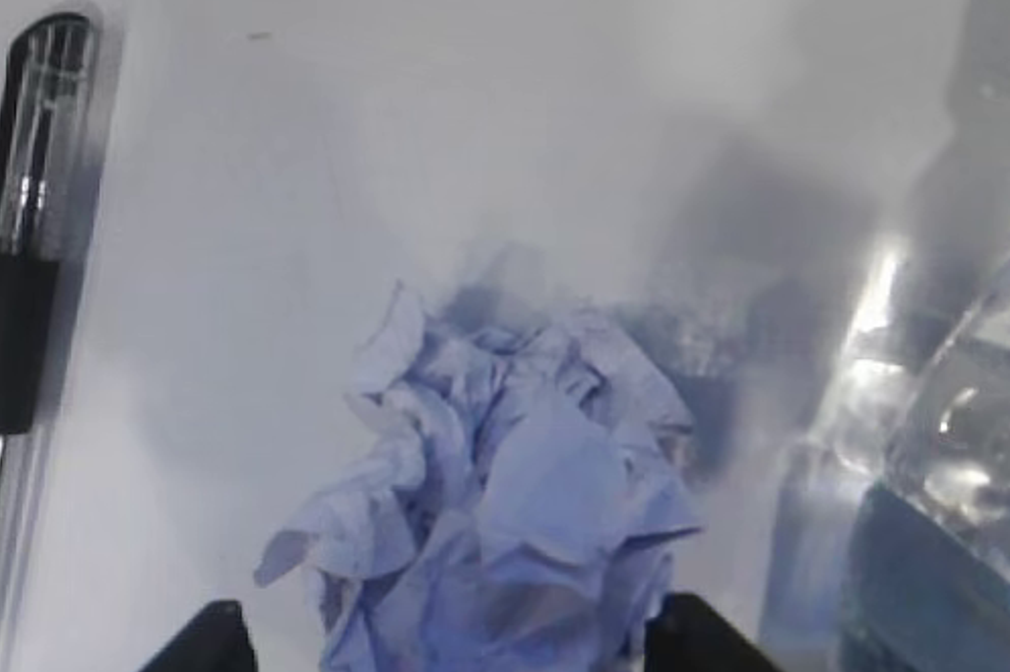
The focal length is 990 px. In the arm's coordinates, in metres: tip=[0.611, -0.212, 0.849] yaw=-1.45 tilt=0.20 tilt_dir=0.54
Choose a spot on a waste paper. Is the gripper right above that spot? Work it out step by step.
Waste paper: at (498, 577)
Where the gripper would land: (443, 611)
Gap right in the image ≈ 0.007 m
Gap up in the image ≈ 0.004 m
Image right, in the arm's axes = (cos(yaw), sin(yaw)) = (cos(-1.45), sin(-1.45)) = (0.121, -0.993)
Image up, in the arm's axes = (-sin(yaw), cos(yaw)) = (0.993, 0.121)
Move = gap right × image right + gap up × image up = 0.007 × (0.121, -0.993) + 0.004 × (0.993, 0.121) = (0.005, -0.006) m
New position = tip + move = (0.611, -0.212) + (0.005, -0.006) = (0.616, -0.218) m
Length of the move = √(0.005² + (-0.006)²) = 0.008 m
Lined up (within 0.02 m)? 0.008 < 0.02, so yes
